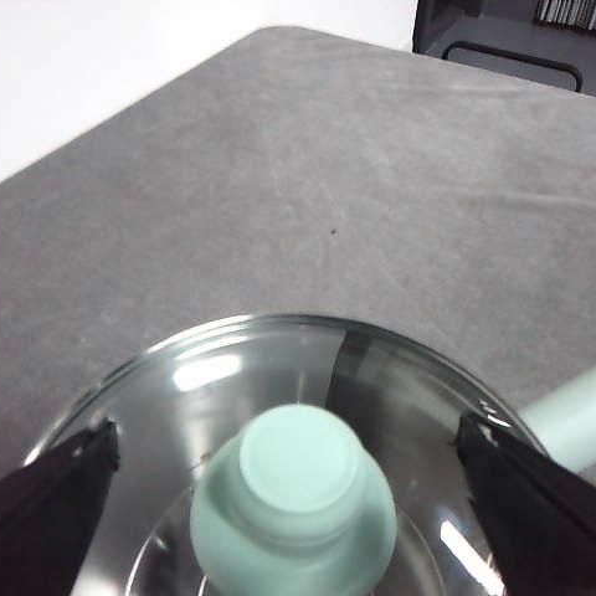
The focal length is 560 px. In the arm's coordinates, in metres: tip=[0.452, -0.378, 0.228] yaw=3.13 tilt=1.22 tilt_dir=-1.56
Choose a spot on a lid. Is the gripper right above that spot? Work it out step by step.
Lid: at (181, 397)
Where the gripper would land: (294, 441)
Offset right in the picture: about -0.039 m
Offset up in the picture: about 0.047 m
Picture right, in the arm's axes = (cos(yaw), sin(yaw)) = (cos(3.13), sin(3.13)) = (-1.000, 0.012)
Picture up, in the arm's axes = (-sin(yaw), cos(yaw)) = (-0.012, -1.000)
Move = offset right * picture right + offset up * picture up = -0.039 * (-1.000, 0.012) + 0.047 * (-0.012, -1.000) = (0.038, -0.047) m
New position = tip + move = (0.452, -0.378) + (0.038, -0.047) = (0.490, -0.425) m
Distance to move = sqrt(0.038^2 + (-0.047)^2) = 0.060 m
Lined up (within 0.02 m)? 0.060 >= 0.02, so no
